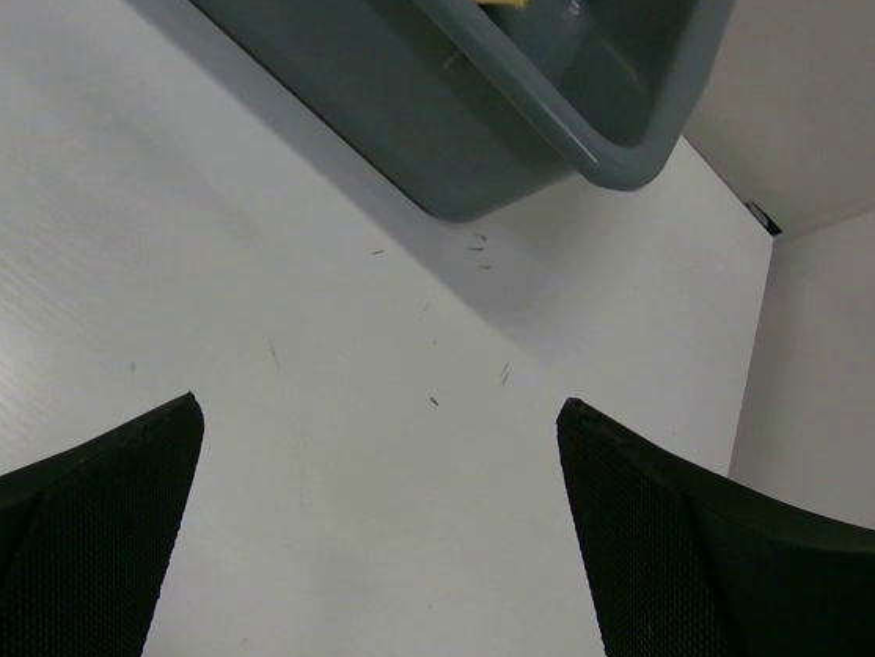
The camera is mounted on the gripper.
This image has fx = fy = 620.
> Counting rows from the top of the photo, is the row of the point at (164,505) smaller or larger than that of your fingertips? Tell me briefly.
The row number is larger for the point at (164,505).
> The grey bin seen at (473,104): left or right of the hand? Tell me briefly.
Right, judging by the image.
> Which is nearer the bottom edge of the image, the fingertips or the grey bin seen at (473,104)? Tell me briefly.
The fingertips are nearer the bottom of the image than the grey bin seen at (473,104).
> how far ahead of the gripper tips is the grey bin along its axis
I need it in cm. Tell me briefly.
20.3 centimetres in the pointing direction.
